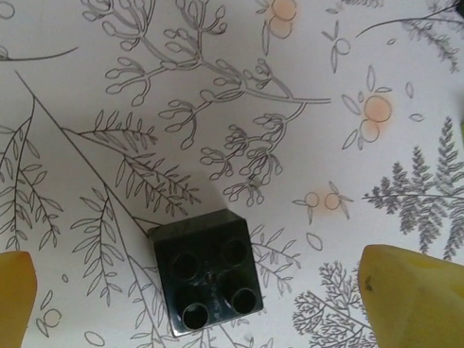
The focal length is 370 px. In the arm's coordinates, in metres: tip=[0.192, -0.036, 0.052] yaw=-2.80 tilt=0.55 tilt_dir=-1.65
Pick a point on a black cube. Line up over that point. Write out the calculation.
Black cube: pixel (205, 273)
Spot straight below the gripper: (179, 245)
Offset right in the image ~ 0.008 m
Offset up in the image ~ -0.010 m
Image right, in the arm's axes = (cos(yaw), sin(yaw)) = (cos(-2.80), sin(-2.80)) = (-0.942, -0.335)
Image up, in the arm's axes = (-sin(yaw), cos(yaw)) = (0.335, -0.942)
Move = offset right * image right + offset up * image up = 0.008 * (-0.942, -0.335) + (-0.010) * (0.335, -0.942) = (-0.011, 0.007) m
Target = tip + move = (0.192, -0.036) + (-0.011, 0.007) = (0.181, -0.029) m
Length of the move = sqrt((-0.011)**2 + 0.007**2) = 0.013 m
Lined up to begin with (within 0.02 m)? 0.013 < 0.02, so yes
